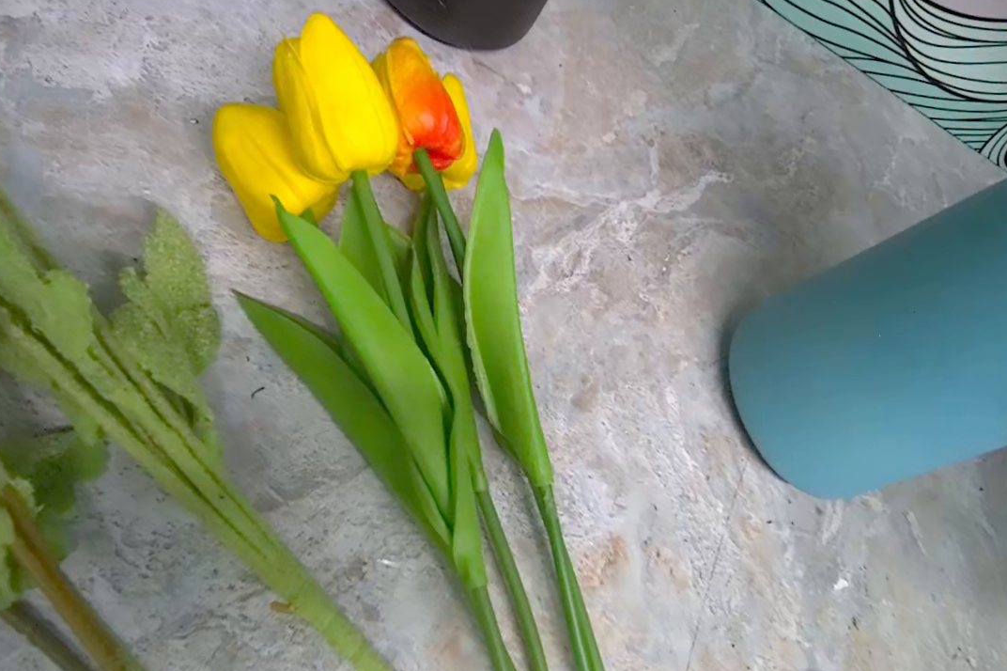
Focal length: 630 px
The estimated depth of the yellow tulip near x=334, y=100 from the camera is 19 centimetres.
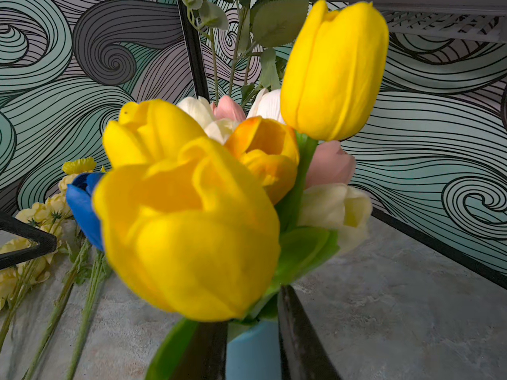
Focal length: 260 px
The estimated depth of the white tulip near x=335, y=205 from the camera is 11 centimetres.
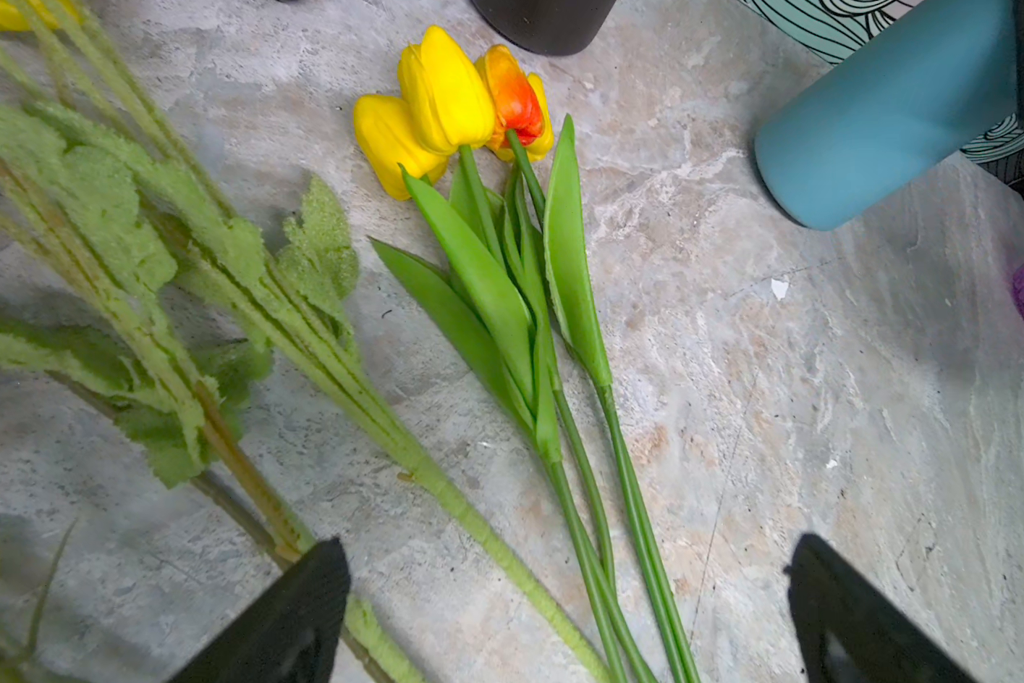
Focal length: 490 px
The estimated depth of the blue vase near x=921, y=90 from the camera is 30 centimetres.
